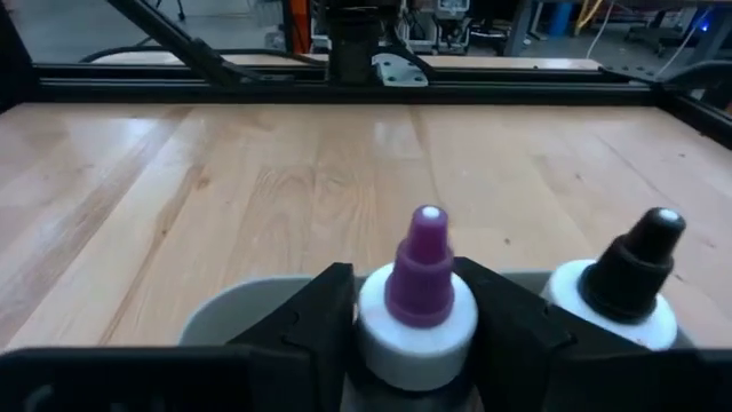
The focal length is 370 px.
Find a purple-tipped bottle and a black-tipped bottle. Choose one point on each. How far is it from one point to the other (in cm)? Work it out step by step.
Purple-tipped bottle: pixel (418, 300), depth ≈ 7.8 cm
Black-tipped bottle: pixel (628, 285), depth ≈ 7.4 cm
Difference in the image plane ≈ 4.2 cm
Depth difference = 7.8 - 7.4 = 0.4 cm
Distance = √(difference in the image plane² + depth difference²) = √(4.2² + 0.4²) = 4.2 cm
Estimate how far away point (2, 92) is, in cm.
37.7
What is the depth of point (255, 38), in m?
3.068
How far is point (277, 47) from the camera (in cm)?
231.9
